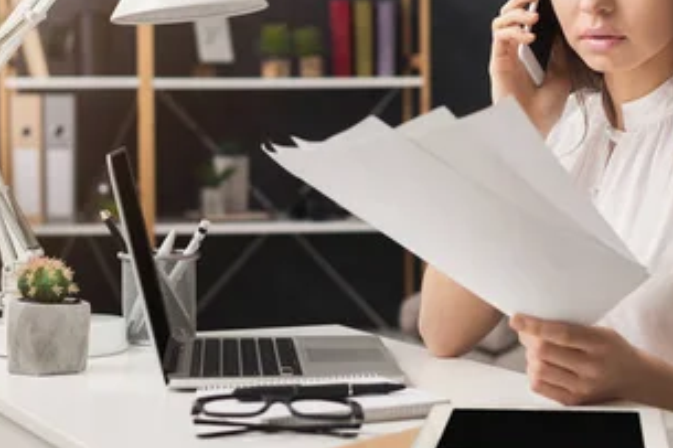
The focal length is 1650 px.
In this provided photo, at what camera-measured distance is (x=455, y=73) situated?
478 cm

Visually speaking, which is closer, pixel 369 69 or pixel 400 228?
pixel 400 228

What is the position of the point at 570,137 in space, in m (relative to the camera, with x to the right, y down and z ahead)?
(0.29, -0.11, 2.07)

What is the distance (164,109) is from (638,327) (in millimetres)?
2985

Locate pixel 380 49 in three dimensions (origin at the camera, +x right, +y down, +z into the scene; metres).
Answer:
(0.12, -0.47, 4.44)

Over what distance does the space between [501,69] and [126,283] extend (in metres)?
0.55

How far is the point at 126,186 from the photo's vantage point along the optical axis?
1.87 metres

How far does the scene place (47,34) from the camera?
4.35 m

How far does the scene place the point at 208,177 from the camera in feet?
14.5

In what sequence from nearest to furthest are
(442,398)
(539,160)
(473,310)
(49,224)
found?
(539,160) < (442,398) < (473,310) < (49,224)

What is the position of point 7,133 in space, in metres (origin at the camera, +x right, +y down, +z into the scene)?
(-0.85, -0.23, 4.29)

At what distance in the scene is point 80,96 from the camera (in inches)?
182

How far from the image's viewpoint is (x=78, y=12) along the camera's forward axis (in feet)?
14.8

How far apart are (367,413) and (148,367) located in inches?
16.7

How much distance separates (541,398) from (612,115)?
0.47 meters

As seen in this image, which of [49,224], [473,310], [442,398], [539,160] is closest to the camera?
[539,160]

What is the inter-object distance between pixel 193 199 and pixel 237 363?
9.34 ft

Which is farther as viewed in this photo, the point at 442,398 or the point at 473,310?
the point at 473,310

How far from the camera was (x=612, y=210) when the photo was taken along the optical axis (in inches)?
76.6

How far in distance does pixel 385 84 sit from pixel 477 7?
0.57 meters

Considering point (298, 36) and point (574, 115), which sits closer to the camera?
point (574, 115)

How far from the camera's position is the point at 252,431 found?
150cm

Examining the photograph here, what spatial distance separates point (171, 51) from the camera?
4.62m
